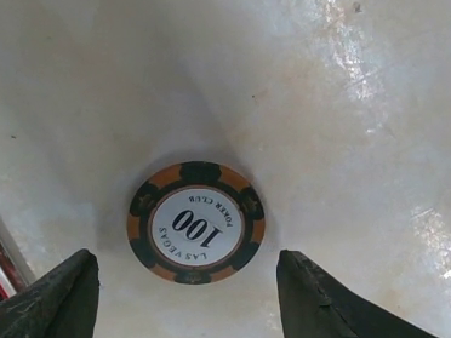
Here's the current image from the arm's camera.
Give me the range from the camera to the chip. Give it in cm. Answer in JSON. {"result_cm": 15}
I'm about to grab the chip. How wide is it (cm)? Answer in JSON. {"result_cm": 4}
